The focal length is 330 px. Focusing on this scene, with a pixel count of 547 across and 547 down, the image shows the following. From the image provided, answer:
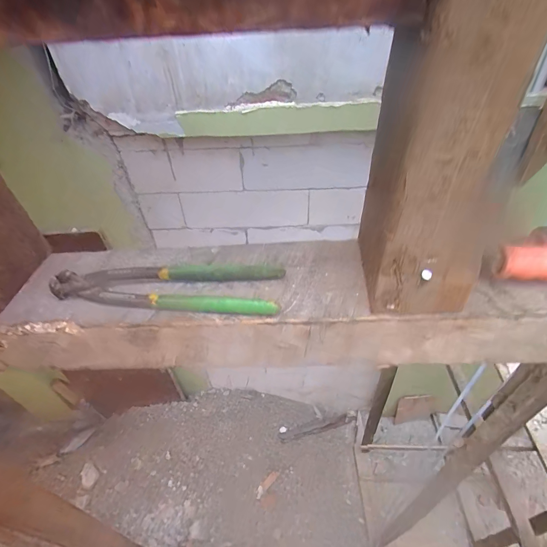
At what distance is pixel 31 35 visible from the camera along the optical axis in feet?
0.615

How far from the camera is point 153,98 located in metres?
1.132

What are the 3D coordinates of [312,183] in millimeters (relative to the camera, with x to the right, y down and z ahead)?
(166, -380, 1388)

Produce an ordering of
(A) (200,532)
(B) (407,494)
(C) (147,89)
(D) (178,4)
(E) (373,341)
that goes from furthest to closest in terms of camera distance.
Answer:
1. (B) (407,494)
2. (A) (200,532)
3. (C) (147,89)
4. (E) (373,341)
5. (D) (178,4)

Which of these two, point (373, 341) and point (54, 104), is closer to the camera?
point (373, 341)

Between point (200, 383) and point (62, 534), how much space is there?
1.389m

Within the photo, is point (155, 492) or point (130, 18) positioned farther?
point (155, 492)

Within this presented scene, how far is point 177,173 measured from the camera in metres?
1.394

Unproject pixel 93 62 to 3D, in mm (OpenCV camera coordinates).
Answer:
(-586, -687, 1073)

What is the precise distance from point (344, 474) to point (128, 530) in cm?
148.5

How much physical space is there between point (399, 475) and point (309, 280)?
2702 mm

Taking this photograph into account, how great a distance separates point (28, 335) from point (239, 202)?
1218 millimetres

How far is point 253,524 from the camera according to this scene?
2.075 metres

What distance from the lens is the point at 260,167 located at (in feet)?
4.457

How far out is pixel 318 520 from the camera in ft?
7.063

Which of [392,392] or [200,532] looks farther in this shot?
[392,392]

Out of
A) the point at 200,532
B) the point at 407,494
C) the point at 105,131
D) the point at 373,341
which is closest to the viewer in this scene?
the point at 373,341

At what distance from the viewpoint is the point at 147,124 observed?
1179 millimetres

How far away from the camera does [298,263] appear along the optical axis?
33.5cm

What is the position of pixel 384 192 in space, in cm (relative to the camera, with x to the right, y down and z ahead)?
(9.4, -6.9, 27.9)

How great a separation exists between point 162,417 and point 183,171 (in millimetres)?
1881

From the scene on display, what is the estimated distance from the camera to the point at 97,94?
112.1cm

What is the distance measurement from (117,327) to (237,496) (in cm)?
234.6
